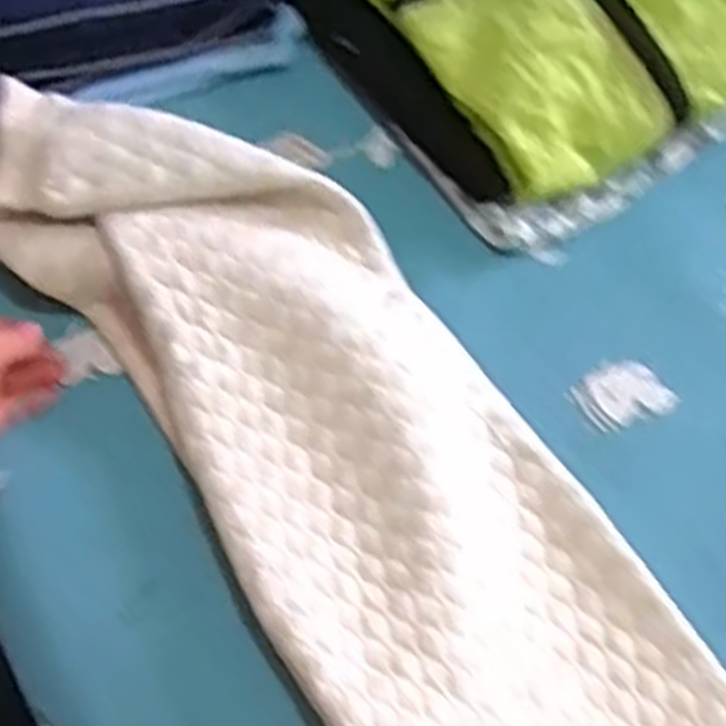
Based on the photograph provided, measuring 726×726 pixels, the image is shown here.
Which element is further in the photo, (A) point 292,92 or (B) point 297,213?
(A) point 292,92

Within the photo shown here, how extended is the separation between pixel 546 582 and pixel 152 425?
0.231m

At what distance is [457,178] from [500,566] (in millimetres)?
262

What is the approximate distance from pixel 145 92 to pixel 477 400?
0.979ft

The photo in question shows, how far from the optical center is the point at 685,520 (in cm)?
60.4

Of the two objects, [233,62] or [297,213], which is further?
[233,62]

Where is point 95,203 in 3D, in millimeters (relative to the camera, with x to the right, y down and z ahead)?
(-155, -91, 607)

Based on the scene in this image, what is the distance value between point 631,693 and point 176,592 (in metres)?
0.238

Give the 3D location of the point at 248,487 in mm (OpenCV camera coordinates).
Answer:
(-61, 66, 551)

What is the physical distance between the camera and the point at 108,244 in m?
0.602

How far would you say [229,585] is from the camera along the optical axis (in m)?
0.553

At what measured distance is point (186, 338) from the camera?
58.1 centimetres

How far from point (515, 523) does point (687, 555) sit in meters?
0.101

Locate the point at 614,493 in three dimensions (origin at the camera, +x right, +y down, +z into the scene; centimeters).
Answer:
(14.0, 7.6, 61.0)

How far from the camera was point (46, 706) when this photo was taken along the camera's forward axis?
52.1 centimetres

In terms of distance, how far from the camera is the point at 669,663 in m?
0.529

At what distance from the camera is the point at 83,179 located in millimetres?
603

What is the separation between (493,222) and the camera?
676 mm

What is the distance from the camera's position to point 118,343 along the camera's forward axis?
61.1cm

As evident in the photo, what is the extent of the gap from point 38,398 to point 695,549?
37.6 centimetres
